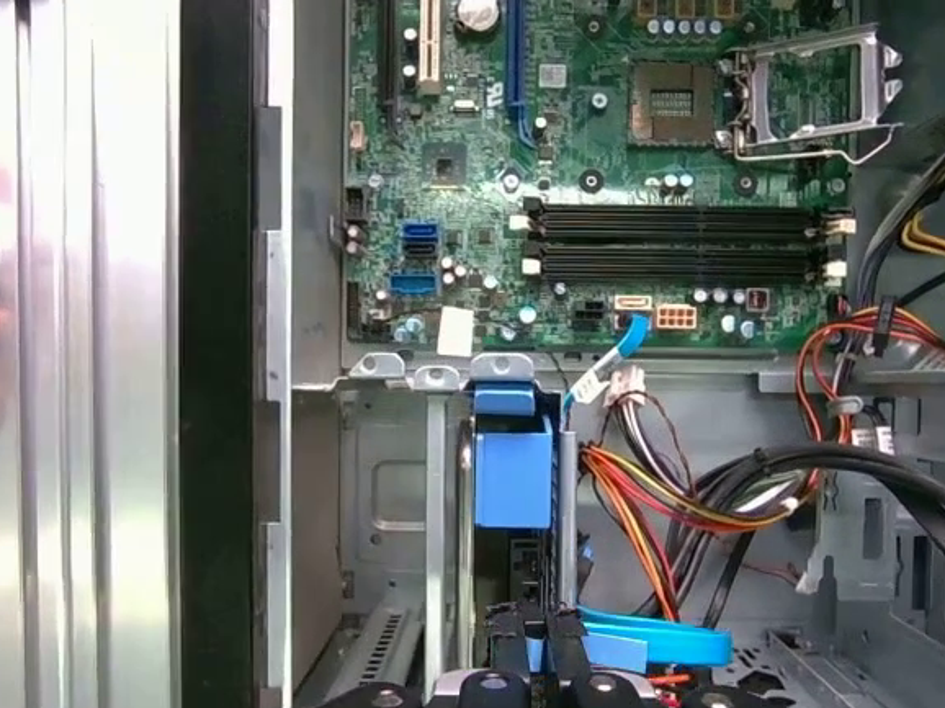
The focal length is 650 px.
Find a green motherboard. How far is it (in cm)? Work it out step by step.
Location: (541, 183)
Edges: (347, 175), (849, 175)
Size in the image = 849 - 347 = 502 px
Actual size ~ 24.2 cm
Depth = focal length * actual size / size in the image = 650 * 24.2 / 502 = 31.3 cm
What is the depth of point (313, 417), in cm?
27.9
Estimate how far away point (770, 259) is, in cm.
30.6
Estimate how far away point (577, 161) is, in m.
0.311
